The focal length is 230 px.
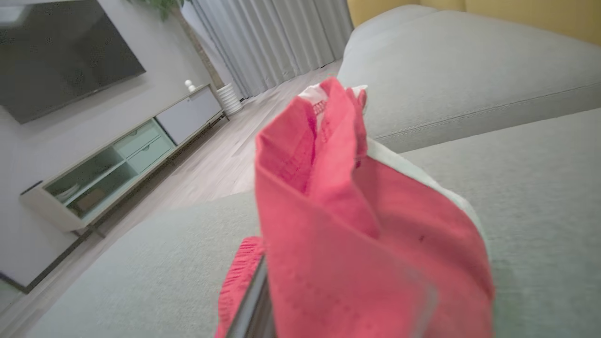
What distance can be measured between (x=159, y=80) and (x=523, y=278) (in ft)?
10.301

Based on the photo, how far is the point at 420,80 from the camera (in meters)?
0.462

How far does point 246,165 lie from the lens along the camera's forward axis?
1.518m

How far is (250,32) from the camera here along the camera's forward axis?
3.219m

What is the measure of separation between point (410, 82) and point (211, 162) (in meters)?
1.704

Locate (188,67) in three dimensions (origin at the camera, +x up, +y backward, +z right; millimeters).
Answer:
(1511, -2873, -1417)

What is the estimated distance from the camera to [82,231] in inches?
64.65

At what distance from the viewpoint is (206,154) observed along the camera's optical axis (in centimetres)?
213.8

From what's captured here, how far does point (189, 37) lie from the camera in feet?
9.212

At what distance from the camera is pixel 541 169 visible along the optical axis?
18.1cm

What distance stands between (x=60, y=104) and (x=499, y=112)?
2.512 metres

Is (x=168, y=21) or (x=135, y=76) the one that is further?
(x=168, y=21)

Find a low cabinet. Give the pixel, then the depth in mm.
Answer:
[127, 154], 1796 mm

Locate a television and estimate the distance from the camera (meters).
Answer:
(61, 52), 1.687 meters

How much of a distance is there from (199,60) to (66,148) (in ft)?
6.582

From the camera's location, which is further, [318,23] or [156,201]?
[318,23]

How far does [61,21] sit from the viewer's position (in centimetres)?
170.9

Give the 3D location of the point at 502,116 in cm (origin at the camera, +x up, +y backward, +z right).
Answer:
(11.1, -34.9, 31.3)

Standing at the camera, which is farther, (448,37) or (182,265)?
(448,37)
